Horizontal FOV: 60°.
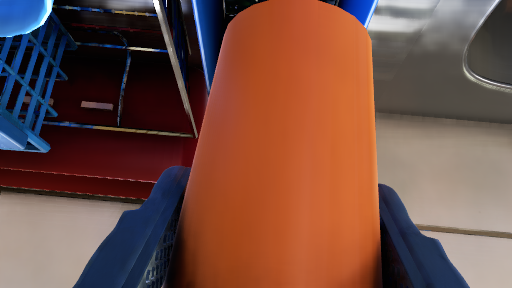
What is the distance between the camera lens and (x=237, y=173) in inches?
4.65

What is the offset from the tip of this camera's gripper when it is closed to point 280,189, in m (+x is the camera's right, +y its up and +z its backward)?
(-0.002, 0.008, 0.054)

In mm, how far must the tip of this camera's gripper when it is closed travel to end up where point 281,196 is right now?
55

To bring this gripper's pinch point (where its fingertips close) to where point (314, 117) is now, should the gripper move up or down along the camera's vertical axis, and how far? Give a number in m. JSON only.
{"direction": "up", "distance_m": 0.027}

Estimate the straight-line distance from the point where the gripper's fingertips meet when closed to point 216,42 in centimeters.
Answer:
21.0

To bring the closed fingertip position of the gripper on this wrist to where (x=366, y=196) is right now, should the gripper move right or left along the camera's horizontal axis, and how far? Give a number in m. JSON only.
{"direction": "right", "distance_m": 0.023}

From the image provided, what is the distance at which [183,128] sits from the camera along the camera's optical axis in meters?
0.432

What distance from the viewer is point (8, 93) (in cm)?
31.4

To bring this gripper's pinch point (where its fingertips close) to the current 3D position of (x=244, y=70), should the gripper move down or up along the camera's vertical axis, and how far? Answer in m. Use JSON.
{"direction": "up", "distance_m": 0.042}

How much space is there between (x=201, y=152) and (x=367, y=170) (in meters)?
0.050

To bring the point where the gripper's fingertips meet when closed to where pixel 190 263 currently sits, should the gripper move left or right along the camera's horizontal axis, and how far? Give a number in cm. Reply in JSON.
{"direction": "left", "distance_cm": 2.5}

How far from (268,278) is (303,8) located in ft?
0.278

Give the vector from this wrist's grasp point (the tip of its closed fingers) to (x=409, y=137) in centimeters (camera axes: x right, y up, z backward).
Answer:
(17.4, 2.7, -35.5)

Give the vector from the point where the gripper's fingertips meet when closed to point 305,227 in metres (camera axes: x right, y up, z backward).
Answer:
(0.004, -0.001, 0.058)

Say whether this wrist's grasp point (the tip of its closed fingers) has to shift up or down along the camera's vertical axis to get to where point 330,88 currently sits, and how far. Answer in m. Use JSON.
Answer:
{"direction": "up", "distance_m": 0.036}

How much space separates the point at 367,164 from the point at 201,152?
0.163ft

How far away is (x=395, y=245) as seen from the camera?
122 mm

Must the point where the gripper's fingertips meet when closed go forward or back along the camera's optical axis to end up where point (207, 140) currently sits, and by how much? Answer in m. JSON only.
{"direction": "back", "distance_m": 0.034}

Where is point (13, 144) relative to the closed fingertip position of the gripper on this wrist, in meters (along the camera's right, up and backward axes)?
(-0.185, 0.019, -0.154)

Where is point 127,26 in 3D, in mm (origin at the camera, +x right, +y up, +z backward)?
(-120, 110, -412)
